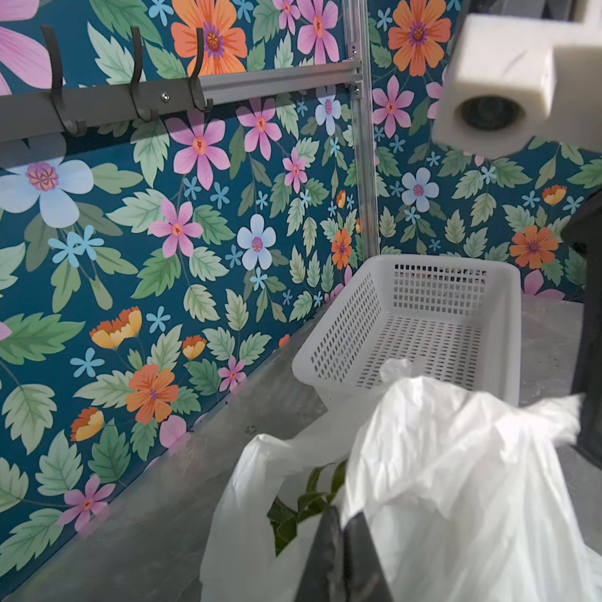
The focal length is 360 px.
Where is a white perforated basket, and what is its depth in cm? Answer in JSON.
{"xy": [412, 324], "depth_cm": 69.3}
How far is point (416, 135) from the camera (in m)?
0.750
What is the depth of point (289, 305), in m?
0.693
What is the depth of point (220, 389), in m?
0.589
